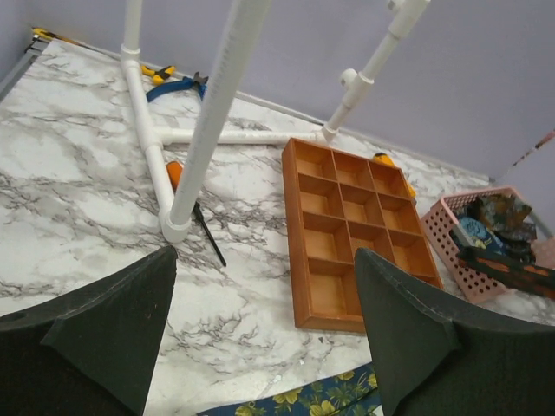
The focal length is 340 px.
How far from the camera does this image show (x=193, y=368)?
1.313ft

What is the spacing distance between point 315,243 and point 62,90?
0.496 metres

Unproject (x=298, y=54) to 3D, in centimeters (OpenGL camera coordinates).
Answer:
(3.8, 32.4, -69.4)

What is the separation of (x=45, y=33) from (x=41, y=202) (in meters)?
0.402

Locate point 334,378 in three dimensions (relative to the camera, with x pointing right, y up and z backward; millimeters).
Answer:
(72, -222, -452)

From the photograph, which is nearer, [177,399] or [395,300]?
[395,300]

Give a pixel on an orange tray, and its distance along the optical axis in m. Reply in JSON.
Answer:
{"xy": [293, 252], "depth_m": 0.536}

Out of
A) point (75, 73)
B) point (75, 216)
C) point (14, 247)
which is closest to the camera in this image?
point (14, 247)

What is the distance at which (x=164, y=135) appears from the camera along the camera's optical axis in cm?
55.9

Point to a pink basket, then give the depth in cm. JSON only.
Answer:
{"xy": [447, 248], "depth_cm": 66.7}

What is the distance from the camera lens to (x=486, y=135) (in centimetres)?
86.9

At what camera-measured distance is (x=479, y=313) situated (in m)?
0.079

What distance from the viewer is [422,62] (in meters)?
0.714

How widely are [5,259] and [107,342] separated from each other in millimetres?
406

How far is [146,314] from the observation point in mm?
114

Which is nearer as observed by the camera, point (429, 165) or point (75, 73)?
point (75, 73)

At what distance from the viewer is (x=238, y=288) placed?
0.482 m

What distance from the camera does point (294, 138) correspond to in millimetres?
651

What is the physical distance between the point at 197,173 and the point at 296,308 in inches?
9.60
